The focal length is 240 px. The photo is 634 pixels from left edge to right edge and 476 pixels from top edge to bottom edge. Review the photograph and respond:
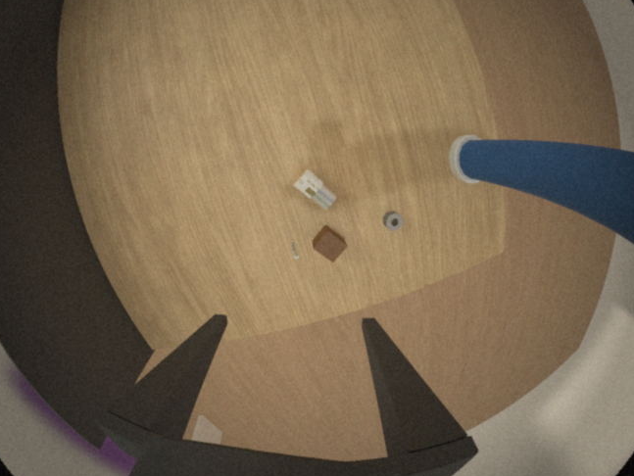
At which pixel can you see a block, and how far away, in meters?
(328, 243), 0.370 meters

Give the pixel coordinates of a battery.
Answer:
[316, 190]

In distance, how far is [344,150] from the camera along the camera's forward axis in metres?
0.362

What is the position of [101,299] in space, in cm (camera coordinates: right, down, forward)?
(-47.0, 14.1, 37.1)

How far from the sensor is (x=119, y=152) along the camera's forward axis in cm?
32.5

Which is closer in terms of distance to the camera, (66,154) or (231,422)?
(66,154)

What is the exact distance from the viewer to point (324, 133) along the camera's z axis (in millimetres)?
352

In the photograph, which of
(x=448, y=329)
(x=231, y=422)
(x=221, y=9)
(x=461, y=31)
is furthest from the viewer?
(x=231, y=422)

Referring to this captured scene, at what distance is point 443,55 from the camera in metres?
0.311

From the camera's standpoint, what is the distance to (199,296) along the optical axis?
428mm

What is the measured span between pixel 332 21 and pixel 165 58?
0.297 metres

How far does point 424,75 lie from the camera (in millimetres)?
325

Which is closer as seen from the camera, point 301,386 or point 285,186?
point 285,186

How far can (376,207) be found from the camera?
396mm

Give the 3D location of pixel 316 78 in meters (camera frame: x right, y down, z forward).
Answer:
(-0.001, -0.248, 0.321)

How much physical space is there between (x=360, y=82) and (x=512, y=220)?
173.4 cm

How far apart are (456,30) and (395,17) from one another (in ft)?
0.438

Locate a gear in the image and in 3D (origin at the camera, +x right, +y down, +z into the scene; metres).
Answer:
(395, 222), at (0.133, -0.025, 0.397)

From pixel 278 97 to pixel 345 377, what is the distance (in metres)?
1.939

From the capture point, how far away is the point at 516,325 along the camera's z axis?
1778 millimetres
